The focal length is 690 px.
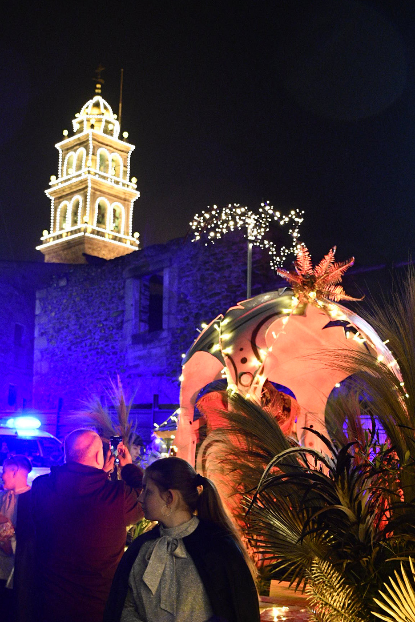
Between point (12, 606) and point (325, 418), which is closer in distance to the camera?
point (325, 418)

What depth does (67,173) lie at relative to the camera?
4234cm

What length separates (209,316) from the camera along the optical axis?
17.5 m

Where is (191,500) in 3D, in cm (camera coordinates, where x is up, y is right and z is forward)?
(-74, -6, 266)

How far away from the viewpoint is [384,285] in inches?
531

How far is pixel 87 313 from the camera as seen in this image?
21263mm

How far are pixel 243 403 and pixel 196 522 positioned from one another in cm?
58

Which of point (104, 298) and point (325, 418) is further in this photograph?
point (104, 298)

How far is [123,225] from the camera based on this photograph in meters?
42.1

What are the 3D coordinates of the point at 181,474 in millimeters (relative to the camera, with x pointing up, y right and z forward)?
(-642, -103, 2686)

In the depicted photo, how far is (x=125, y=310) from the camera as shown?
66.0 feet

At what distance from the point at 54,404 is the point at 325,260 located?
58.2 feet

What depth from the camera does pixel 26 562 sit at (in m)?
3.79

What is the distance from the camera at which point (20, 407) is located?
82.7ft

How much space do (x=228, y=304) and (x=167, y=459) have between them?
14.3 m

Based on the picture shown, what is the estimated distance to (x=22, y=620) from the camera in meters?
3.67

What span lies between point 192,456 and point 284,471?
9.99ft

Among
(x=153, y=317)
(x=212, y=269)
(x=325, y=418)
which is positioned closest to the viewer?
(x=325, y=418)

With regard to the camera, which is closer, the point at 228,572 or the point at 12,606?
the point at 228,572

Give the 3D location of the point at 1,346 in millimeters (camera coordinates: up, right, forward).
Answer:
(-1403, -8168, 27205)

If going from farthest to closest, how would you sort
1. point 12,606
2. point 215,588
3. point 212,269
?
point 212,269 → point 12,606 → point 215,588

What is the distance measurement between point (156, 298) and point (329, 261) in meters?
17.2

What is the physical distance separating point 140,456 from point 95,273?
13.9 meters
